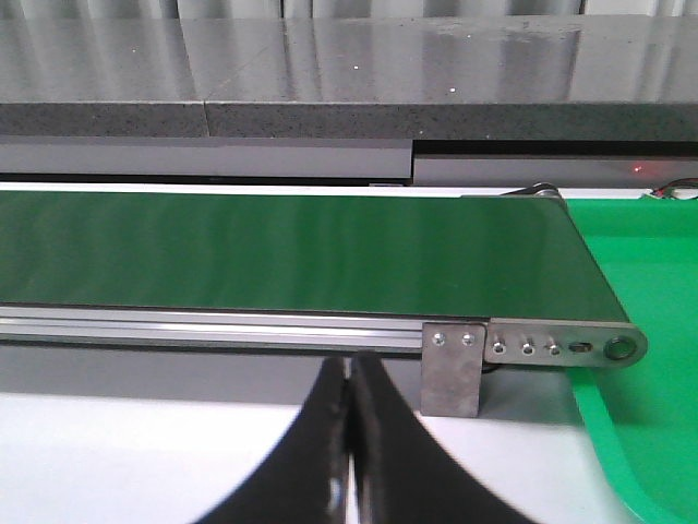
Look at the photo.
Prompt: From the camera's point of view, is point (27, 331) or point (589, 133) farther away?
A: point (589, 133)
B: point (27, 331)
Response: A

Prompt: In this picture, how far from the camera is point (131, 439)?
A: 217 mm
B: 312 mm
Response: B

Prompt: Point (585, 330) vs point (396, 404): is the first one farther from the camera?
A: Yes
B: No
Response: A

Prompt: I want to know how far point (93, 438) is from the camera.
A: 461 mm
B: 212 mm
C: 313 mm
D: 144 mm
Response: C

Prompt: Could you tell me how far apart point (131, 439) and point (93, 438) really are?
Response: 22 mm

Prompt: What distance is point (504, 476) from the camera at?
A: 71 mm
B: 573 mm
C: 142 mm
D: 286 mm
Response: D

